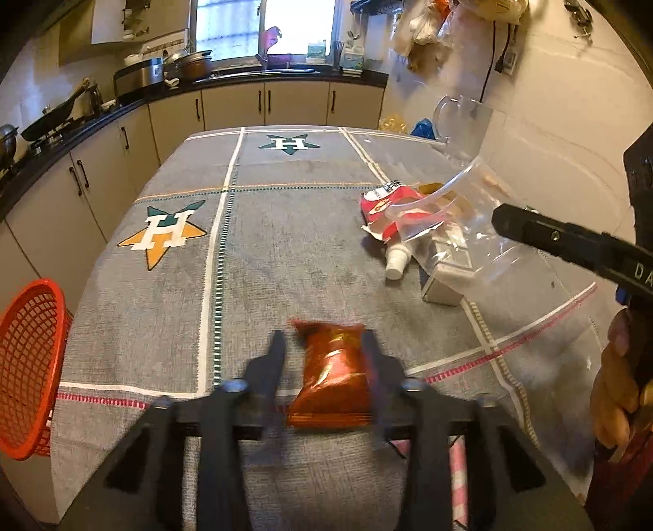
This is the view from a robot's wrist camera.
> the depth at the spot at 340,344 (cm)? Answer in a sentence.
It's about 12.7 cm away.
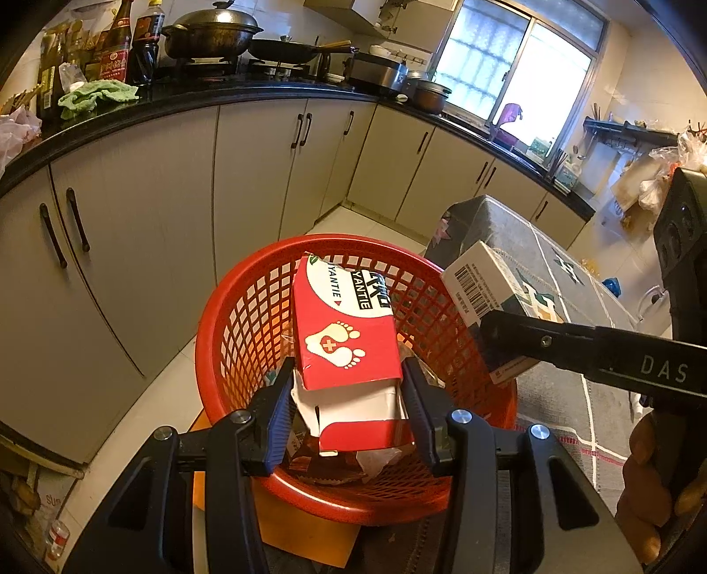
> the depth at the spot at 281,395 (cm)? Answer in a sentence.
It's about 9.1 cm away.
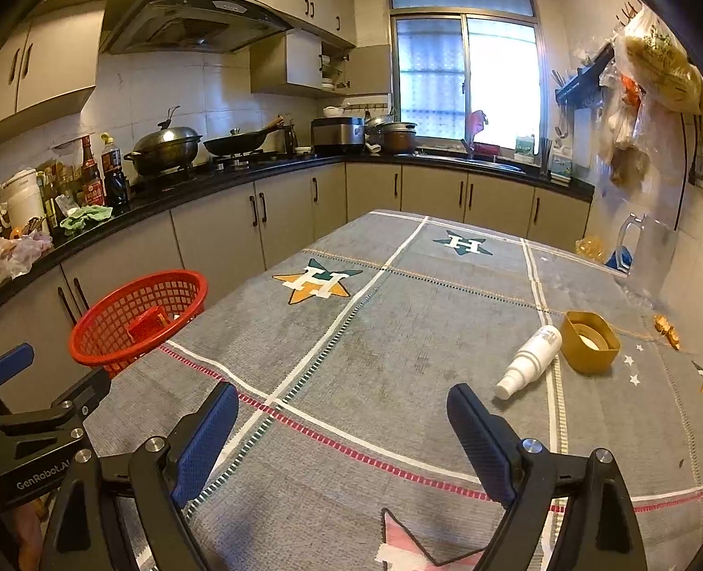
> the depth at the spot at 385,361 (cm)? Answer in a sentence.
It's about 22.2 cm away.
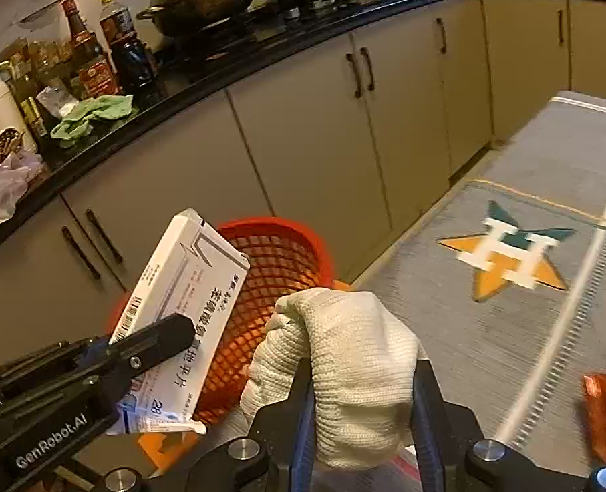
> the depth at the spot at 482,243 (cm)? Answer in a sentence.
It's about 28.7 cm away.
